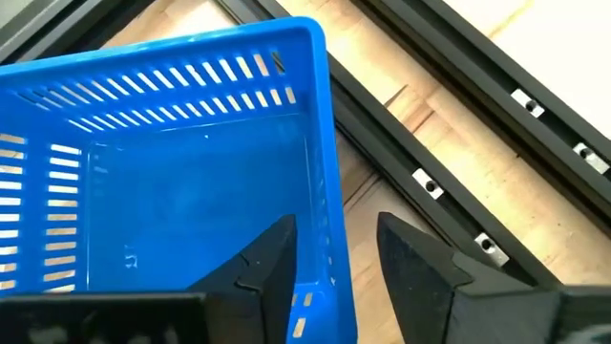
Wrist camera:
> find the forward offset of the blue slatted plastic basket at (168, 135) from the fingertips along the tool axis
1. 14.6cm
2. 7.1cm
2
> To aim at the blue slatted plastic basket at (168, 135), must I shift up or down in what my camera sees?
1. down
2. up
2
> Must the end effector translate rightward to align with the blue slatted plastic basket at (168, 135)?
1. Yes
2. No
2
